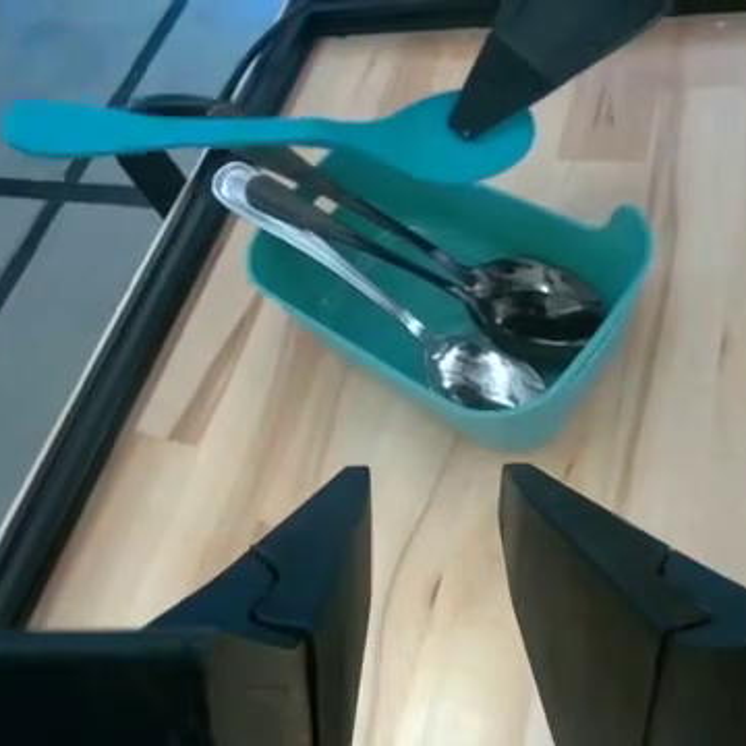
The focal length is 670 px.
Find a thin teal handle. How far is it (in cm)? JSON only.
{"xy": [50, 127], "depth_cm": 20.2}
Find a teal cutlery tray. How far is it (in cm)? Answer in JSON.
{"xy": [488, 226], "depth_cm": 30.8}
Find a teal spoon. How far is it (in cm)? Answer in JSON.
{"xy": [409, 141], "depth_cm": 24.2}
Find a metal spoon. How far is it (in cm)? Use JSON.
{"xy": [477, 376], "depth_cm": 27.0}
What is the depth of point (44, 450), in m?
0.33
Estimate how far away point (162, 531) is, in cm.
31.0
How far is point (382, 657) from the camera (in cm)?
25.6
